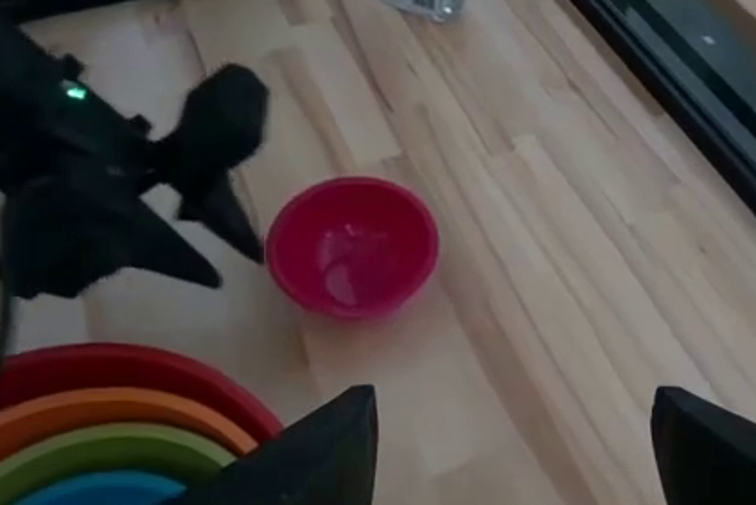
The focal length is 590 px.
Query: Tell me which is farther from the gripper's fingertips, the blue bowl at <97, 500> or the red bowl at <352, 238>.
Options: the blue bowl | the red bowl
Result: the red bowl
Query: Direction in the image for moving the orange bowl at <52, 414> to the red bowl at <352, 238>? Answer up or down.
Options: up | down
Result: up
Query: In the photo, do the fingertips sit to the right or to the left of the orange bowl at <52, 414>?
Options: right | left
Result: right
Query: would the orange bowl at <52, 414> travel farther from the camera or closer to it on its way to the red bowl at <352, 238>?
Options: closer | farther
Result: farther
